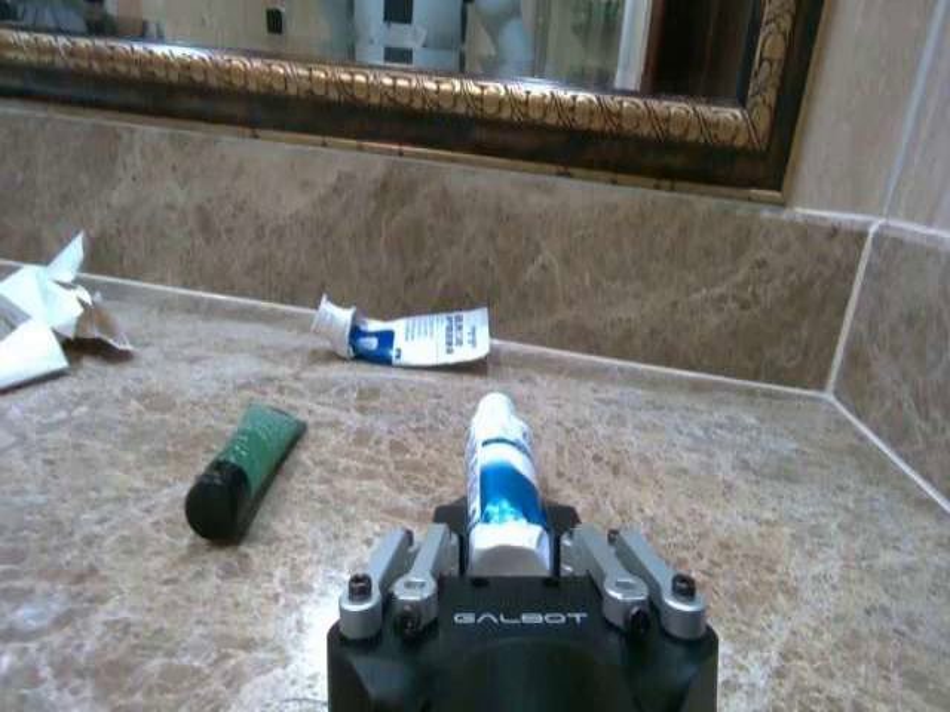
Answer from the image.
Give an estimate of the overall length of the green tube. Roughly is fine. 79 millimetres
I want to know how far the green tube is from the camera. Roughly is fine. 231 millimetres
